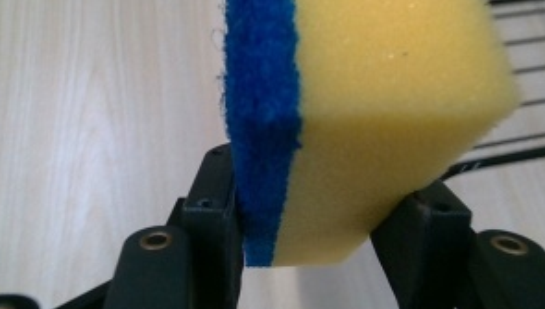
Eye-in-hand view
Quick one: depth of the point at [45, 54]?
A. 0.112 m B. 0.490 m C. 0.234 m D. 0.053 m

C

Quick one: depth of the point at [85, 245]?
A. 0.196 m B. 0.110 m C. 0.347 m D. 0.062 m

A

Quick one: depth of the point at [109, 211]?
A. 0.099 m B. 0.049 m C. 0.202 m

C

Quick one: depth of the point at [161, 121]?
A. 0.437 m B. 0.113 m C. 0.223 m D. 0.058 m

C

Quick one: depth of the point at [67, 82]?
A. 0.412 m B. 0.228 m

B

